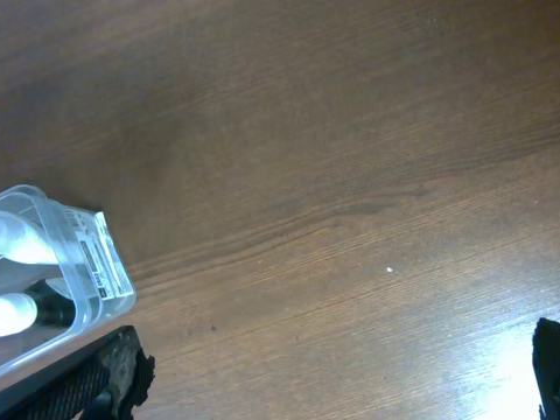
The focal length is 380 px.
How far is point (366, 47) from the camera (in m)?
0.413
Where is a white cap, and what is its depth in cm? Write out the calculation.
Position in the image: (7, 314)
Endpoints: (3, 295), (12, 334)
Size in pixels = sqrt((12 - 3)^2 + (334 - 295)^2) = 40 px
True size: about 3.1 cm
Depth = focal length * true size / size in pixels = 380 * 3.1 / 40 = 29.4 cm
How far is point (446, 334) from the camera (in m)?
0.375
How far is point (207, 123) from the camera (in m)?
0.411
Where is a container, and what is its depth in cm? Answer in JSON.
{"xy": [85, 274], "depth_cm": 32.5}
